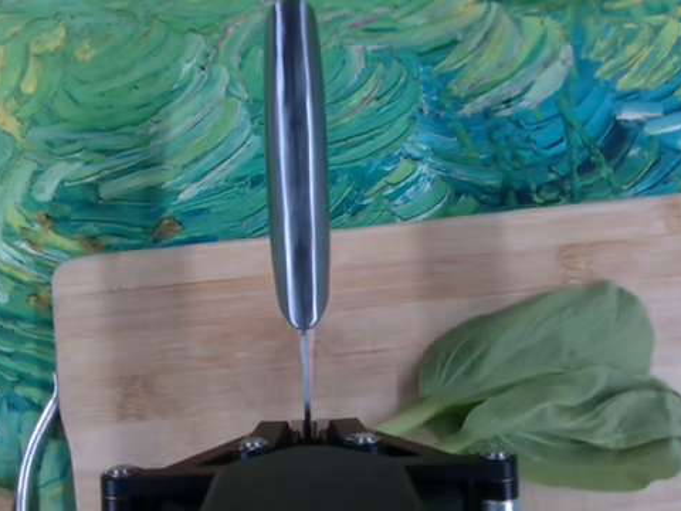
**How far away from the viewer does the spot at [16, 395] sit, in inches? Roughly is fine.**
about 11 inches

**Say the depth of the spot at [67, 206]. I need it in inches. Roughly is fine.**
about 12 inches

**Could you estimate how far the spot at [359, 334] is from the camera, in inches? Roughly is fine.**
about 11 inches

